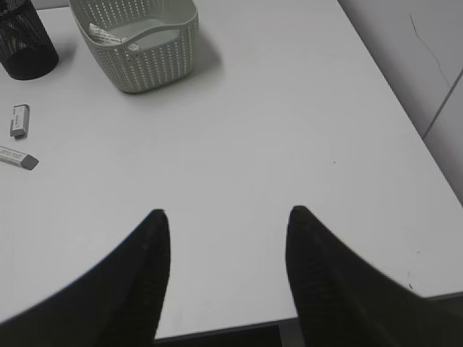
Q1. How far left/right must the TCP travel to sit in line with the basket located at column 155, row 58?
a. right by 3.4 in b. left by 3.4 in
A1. b

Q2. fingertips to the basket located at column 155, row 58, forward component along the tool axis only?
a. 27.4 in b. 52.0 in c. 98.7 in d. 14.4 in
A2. d

